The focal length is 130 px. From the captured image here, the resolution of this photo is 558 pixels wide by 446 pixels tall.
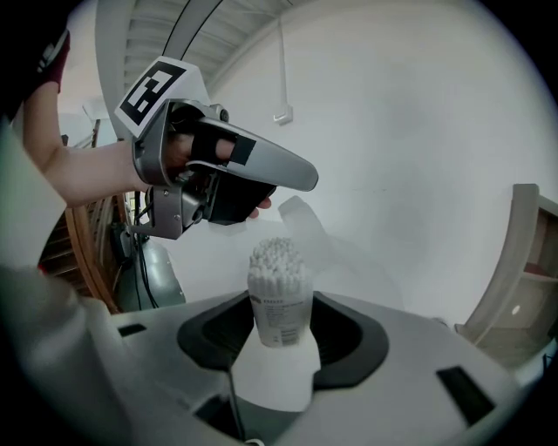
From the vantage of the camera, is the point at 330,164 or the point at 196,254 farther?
the point at 330,164

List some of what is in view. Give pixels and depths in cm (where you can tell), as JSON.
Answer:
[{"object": "faint clear lid", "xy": [307, 219]}, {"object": "cotton swab container", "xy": [279, 295], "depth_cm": 8.2}]

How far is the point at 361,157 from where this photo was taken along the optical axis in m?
0.41

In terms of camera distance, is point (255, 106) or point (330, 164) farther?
point (255, 106)

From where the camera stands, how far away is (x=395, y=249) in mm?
398

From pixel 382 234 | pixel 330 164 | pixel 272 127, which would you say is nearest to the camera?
pixel 382 234

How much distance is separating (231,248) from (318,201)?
406mm

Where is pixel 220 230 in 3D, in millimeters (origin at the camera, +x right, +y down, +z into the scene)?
(-300, 26, 616)

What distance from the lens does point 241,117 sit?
76.5cm

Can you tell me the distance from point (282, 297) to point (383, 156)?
54.2 cm

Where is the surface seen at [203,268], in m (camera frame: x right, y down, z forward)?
(-0.189, 0.107, 0.287)

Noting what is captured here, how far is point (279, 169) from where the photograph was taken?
3.59 inches

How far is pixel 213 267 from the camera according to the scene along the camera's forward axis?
293 millimetres

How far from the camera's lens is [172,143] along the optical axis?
7.7 cm

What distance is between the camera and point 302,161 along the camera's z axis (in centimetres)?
9.5

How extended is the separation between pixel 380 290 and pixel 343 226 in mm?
351

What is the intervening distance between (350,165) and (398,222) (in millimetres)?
273

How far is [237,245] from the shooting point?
17.00 inches
